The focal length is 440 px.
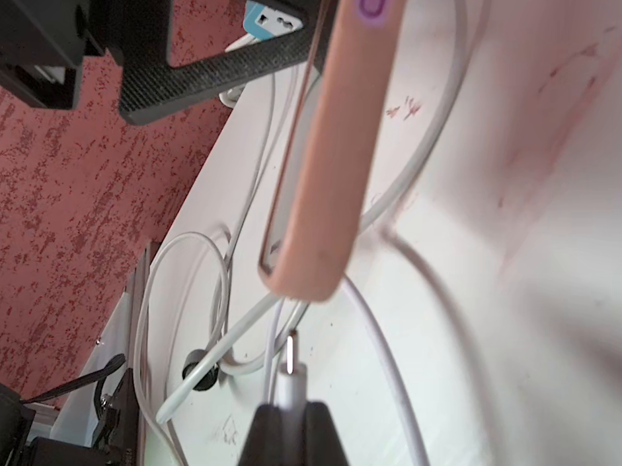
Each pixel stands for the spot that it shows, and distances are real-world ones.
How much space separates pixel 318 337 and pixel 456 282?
2.94 inches

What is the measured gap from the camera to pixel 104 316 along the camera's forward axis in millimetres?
637

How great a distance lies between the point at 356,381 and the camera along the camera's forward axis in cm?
17.4

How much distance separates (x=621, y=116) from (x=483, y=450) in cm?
9.0

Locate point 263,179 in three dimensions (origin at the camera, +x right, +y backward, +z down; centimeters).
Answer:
(-3.6, -32.9, -3.8)

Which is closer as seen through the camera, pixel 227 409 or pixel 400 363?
pixel 400 363

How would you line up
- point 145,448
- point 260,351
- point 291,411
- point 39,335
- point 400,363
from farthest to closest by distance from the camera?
point 39,335, point 145,448, point 260,351, point 400,363, point 291,411

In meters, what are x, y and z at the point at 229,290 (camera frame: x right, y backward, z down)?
(-0.057, -0.307, 0.035)

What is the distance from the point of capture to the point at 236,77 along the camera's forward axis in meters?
0.142

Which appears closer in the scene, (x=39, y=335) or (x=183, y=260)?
(x=183, y=260)

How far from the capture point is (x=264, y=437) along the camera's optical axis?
0.086 m

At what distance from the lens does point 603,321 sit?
111mm

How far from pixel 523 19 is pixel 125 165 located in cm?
50.3

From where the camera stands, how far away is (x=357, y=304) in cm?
18.1

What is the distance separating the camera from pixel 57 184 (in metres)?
0.535

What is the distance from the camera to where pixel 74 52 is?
9.9 cm

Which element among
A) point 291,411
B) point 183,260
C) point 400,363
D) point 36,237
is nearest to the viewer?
point 291,411

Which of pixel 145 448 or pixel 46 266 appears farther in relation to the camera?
pixel 46 266

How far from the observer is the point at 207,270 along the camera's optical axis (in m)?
0.355

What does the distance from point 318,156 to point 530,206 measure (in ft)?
0.302

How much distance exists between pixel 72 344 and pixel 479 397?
0.652m

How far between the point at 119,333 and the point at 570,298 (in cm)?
51.0

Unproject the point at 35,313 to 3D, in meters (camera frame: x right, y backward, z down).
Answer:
(-0.378, -0.603, 0.101)
